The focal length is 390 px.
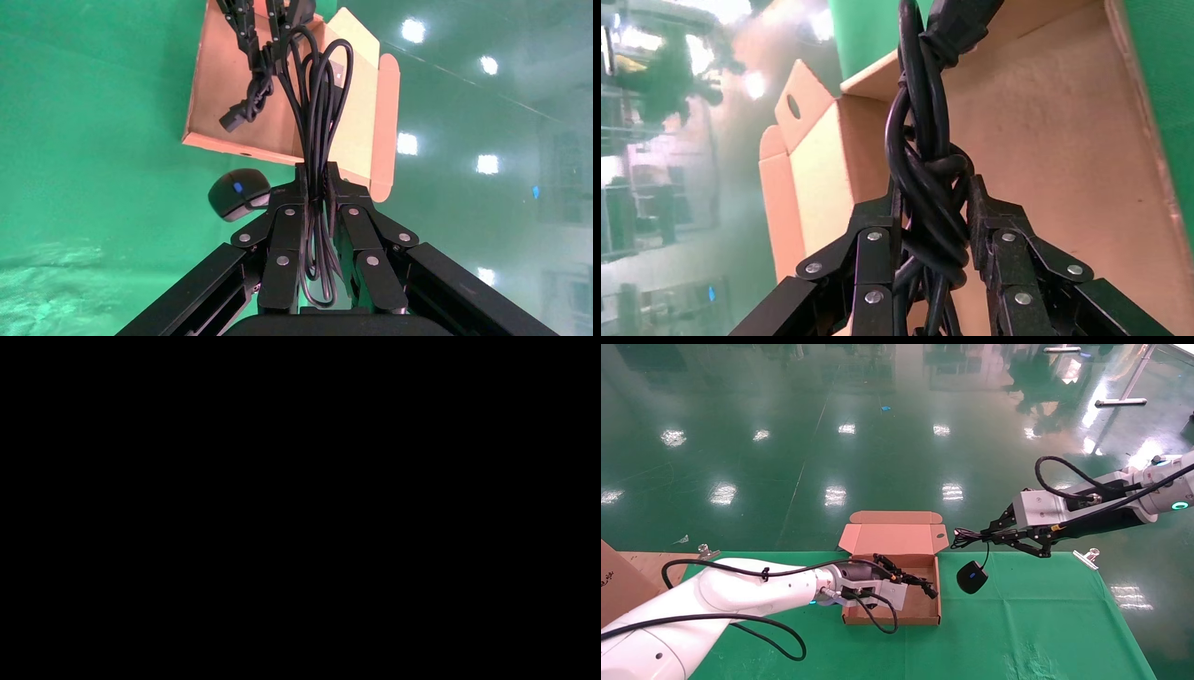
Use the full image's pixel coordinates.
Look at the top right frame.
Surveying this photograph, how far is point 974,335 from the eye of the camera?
0.283 metres

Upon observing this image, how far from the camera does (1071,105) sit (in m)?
0.228

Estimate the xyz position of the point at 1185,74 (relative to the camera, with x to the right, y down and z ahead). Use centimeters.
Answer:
(14.7, -4.8, 19.1)

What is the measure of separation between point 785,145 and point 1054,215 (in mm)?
314

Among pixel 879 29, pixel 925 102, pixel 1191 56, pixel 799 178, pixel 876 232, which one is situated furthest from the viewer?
pixel 799 178

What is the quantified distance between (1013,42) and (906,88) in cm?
13.0

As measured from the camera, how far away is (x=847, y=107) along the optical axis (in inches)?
12.60

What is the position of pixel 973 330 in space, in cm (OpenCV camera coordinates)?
(5.8, 12.3, 28.3)

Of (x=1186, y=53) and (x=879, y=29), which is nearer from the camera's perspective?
(x=1186, y=53)

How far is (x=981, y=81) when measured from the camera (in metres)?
0.270

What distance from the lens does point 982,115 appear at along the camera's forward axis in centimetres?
26.9

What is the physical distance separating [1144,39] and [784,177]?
1.206 feet

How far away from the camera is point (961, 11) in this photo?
0.510ft

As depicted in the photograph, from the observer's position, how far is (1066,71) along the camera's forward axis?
0.753ft

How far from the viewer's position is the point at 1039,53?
24.1cm

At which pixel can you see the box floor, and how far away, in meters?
(1069, 144), 0.230 meters

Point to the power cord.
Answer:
[928,191]

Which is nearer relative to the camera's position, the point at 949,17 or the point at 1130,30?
the point at 949,17

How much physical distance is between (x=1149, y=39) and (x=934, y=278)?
0.170 m
